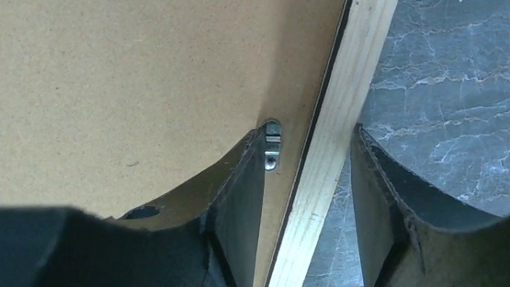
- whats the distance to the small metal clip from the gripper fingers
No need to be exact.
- about 14 mm
